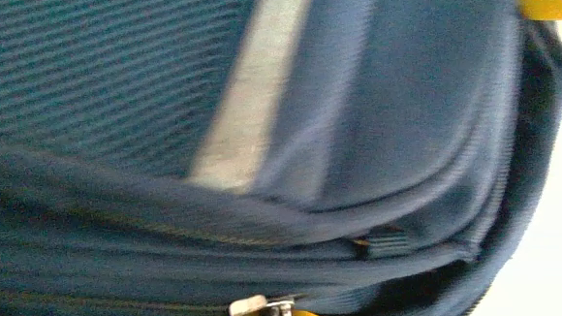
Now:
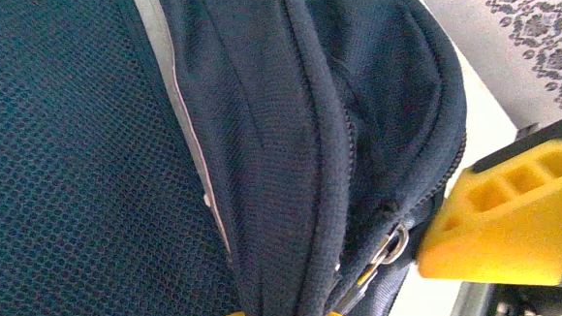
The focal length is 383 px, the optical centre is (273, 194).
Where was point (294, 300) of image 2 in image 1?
moved
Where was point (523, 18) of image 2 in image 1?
out of view
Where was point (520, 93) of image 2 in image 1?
out of view
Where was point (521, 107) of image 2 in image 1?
out of view
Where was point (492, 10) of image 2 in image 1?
out of view
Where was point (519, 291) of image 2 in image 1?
out of view
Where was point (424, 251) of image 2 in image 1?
moved
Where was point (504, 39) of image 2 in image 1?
out of view
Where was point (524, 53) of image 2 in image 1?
out of view
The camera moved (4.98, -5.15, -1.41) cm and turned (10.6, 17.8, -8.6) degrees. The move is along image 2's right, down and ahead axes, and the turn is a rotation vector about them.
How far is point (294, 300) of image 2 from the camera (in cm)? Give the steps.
Match in image 1: it moved, so can't triangulate
Depth by eye ~ 7.2 cm
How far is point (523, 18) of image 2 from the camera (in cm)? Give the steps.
Match in image 1: out of view, so can't triangulate
Depth by eye ~ 52.1 cm
